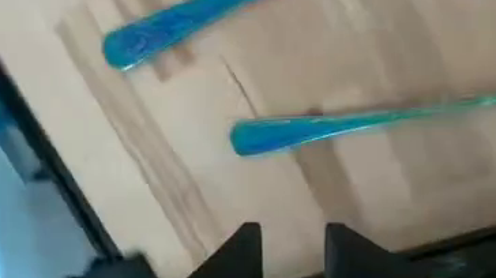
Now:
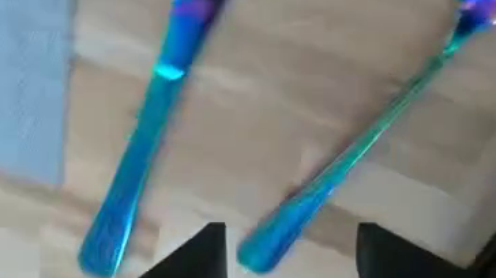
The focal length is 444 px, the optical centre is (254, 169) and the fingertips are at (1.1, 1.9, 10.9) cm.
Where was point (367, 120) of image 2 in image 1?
[410, 102]
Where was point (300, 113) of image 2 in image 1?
[374, 61]
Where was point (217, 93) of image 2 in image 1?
[329, 0]
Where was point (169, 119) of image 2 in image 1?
out of view
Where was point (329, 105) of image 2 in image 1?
[396, 72]
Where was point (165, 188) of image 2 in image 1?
[225, 35]
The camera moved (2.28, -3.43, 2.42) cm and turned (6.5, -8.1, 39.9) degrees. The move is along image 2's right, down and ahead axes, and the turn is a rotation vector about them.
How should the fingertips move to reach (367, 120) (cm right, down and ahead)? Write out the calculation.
Same point in image 1: (410, 102)
Lens distortion: small
Without the rotation = (410, 102) rotated by (-6.5, 8.1, -39.9) degrees = (408, 39)
Parallax in y = 39 - 120 = -81 px
Pixels from centre = 39 - 169 = -130 px
Depth = (focal length × move down - pixels from centre × move ahead) / parallax = (444 × (-3.43) - (-130) × 2.42) / (-81) = (-1522.92 - (-314.6)) / (-81) = -1208.32 / (-81) = 14.9 cm
Right of the camera = (x - centre x) × depth / focal length = (367 - 254) × 14.9 / 444 = 3.8 cm
Down from the camera = (y - centre y) × depth / focal length = (120 - 169) × 14.9 / 444 = -1.6 cm
From the fingertips = (right, down, depth) - fingertips = (3.8, -1.6, 14.9) - (1.1, 1.9, 10.9) = (2.7, -3.5, 4.0) cm
Between the fingers? no
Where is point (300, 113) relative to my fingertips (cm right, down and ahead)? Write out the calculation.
Same point in image 1: (374, 61)
Lens distortion: small
Without the rotation = (374, 61) rotated by (-6.5, 8.1, -39.9) degrees = (352, 34)
Parallax in y = 34 - 113 = -79 px
Pixels from centre = 34 - 169 = -135 px
Depth = (focal length × move down - pixels from centre × move ahead) / parallax = (444 × (-3.43) - (-135) × 2.42) / (-79) = (-1522.92 - (-326.7)) / (-79) = -1196.22 / (-79) = 15.1 cm
Right of the camera = (x - centre x) × depth / focal length = (300 - 254) × 15.1 / 444 = 1.6 cm
Down from the camera = (y - centre y) × depth / focal length = (113 - 169) × 15.1 / 444 = -1.9 cm
From the fingertips = (right, down, depth) - fingertips = (1.6, -1.9, 15.1) - (1.1, 1.9, 10.9) = (0.5, -3.8, 4.2) cm
Between the fingers? no
